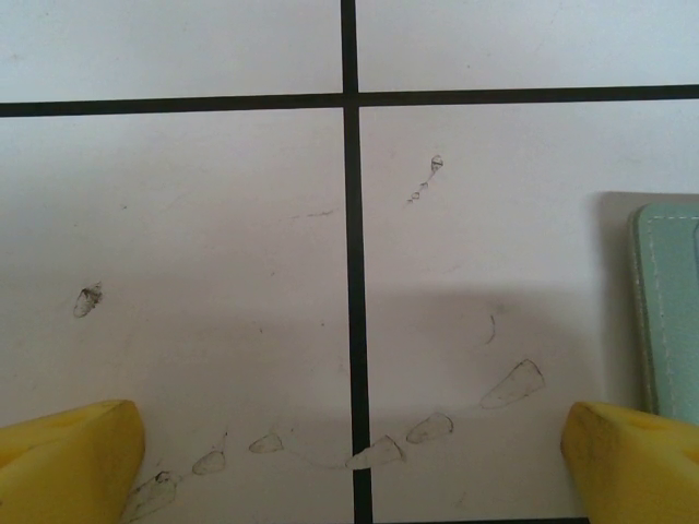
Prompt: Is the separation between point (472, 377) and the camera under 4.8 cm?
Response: no

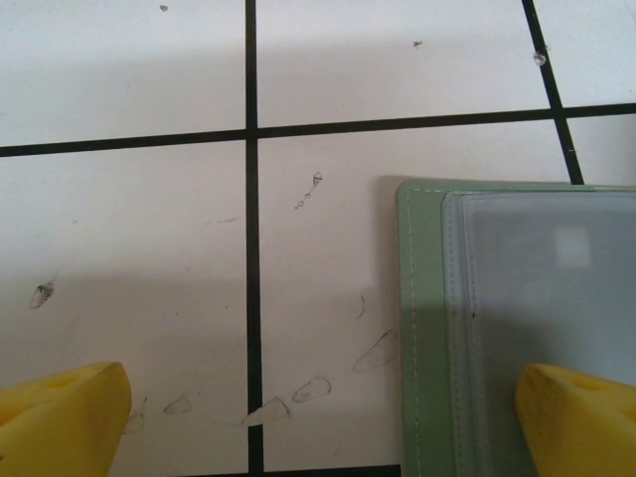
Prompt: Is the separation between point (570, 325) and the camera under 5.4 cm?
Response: no

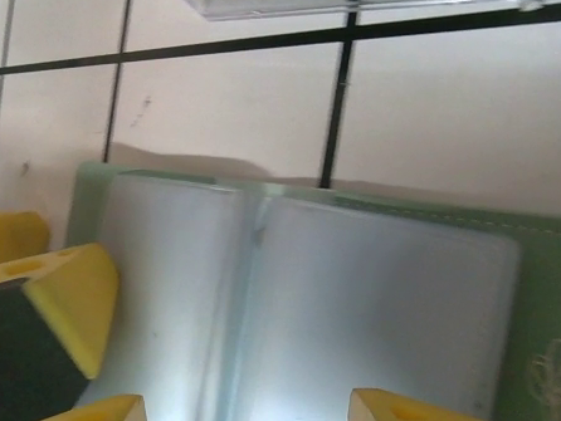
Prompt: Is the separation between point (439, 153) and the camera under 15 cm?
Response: yes

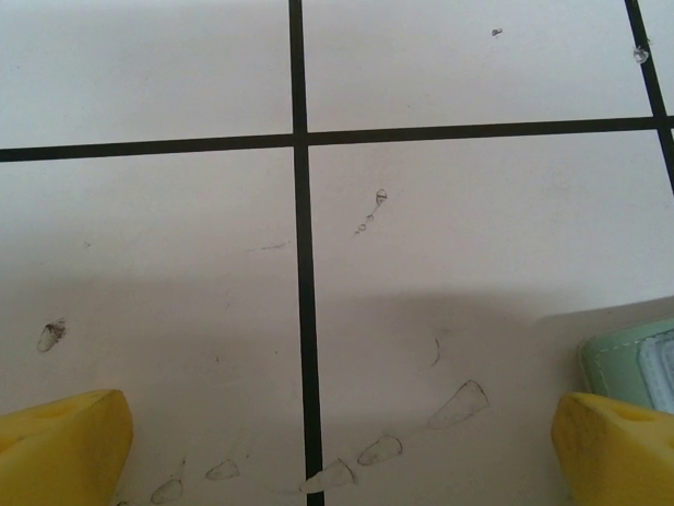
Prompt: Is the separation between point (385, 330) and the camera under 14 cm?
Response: yes

